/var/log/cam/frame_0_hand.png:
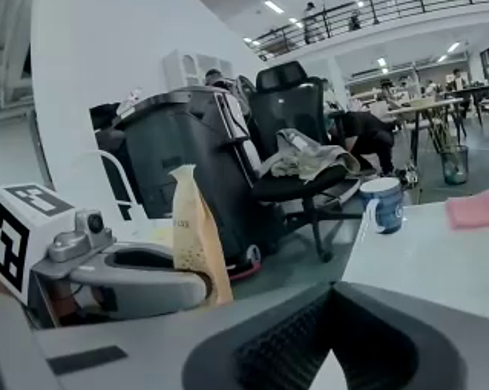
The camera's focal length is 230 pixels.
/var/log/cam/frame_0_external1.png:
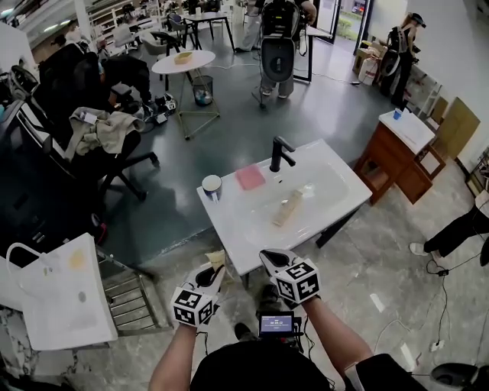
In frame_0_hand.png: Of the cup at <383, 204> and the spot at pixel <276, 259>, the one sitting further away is the spot at pixel <276, 259>.
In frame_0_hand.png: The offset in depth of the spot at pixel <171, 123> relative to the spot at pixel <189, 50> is -1.7 metres.
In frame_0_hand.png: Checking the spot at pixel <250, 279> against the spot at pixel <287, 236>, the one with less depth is the spot at pixel <250, 279>.
